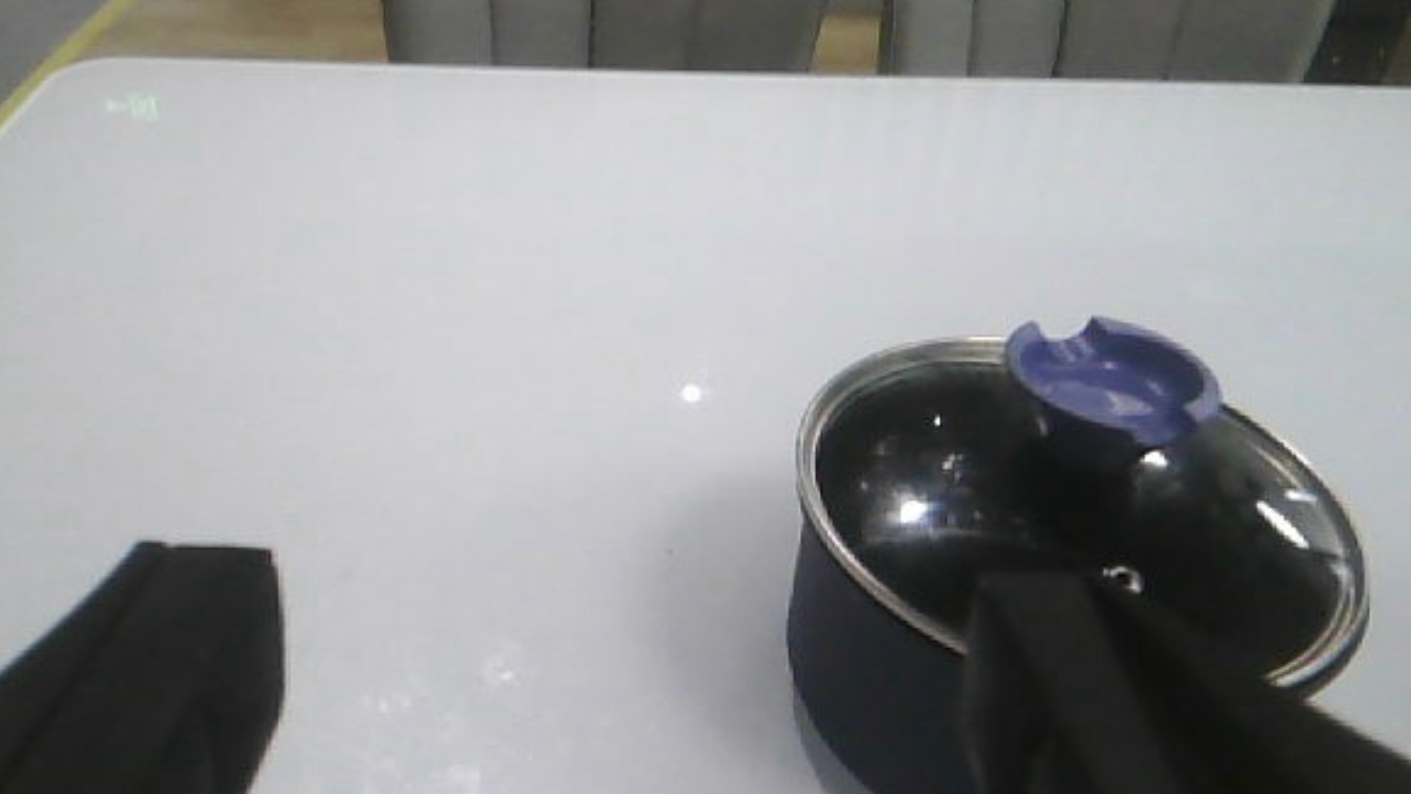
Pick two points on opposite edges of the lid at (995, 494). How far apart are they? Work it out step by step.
True span ≈ 16.9 cm
Edges: (800, 474), (1354, 533)
Span in pixels = √((1354 - 800)² + (533 - 474)²) = 557 px
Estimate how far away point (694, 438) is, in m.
0.535
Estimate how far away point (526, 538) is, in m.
0.477
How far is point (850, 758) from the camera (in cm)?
38.6
